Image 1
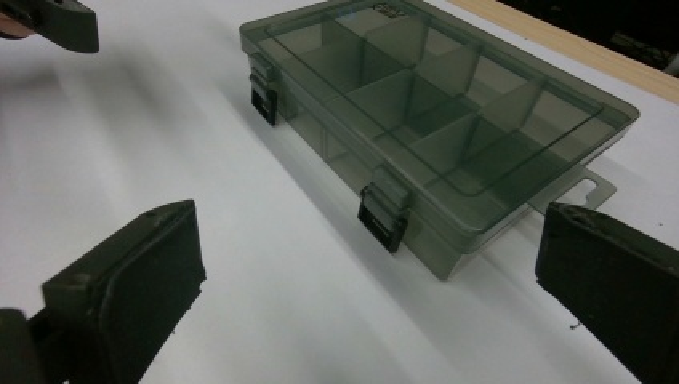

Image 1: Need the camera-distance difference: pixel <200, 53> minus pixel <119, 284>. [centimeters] 23.4cm
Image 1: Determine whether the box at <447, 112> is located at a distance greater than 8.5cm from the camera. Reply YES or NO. YES
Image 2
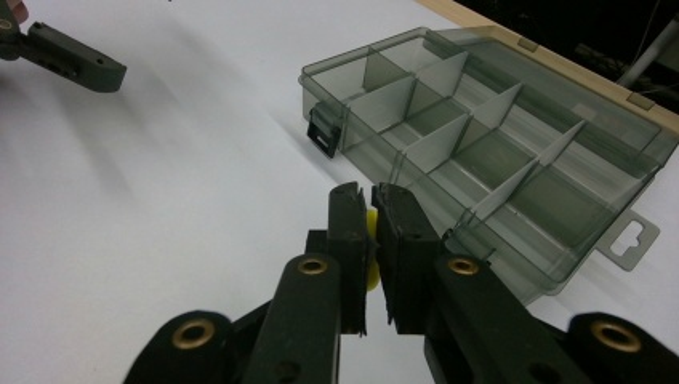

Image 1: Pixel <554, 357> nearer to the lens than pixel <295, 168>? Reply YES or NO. YES
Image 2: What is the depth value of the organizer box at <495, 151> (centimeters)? 21.8cm
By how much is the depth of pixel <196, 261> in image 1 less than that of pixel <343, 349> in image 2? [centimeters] 8.6cm
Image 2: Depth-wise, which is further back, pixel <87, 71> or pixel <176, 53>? Pixel <176, 53>
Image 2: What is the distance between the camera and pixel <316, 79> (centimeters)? 24.7cm
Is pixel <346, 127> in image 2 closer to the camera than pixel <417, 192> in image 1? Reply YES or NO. NO
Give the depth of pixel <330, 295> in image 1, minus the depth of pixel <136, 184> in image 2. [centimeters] -5.3cm
